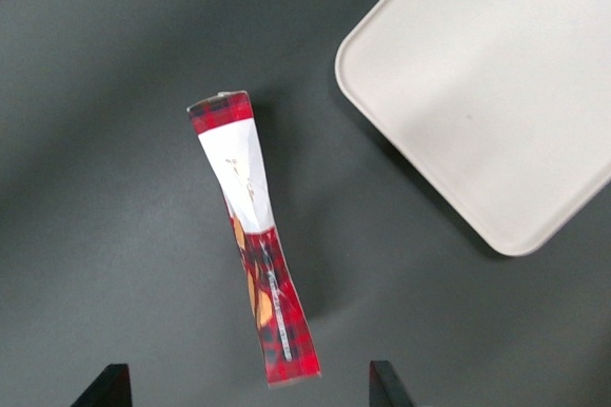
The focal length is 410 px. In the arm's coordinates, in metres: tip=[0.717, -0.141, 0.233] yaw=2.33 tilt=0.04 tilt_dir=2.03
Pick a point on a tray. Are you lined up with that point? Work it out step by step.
Tray: at (480, 76)
Where the gripper would land: (251, 275)
Offset right in the picture ~ 0.205 m
Offset up in the picture ~ 0.154 m
Picture right, in the arm's axes = (cos(yaw), sin(yaw)) = (cos(2.33), sin(2.33)) = (-0.688, 0.725)
Picture up, in the arm's axes = (-sin(yaw), cos(yaw)) = (-0.725, -0.688)
Move = offset right * picture right + offset up * picture up = 0.205 * (-0.688, 0.725) + 0.154 * (-0.725, -0.688) = (-0.253, 0.043) m
Target = tip + move = (0.717, -0.141) + (-0.253, 0.043) = (0.464, -0.098) m
Distance to move = sqrt((-0.253)**2 + 0.043**2) = 0.257 m
Lined up (within 0.02 m)? 0.257 >= 0.02, so no
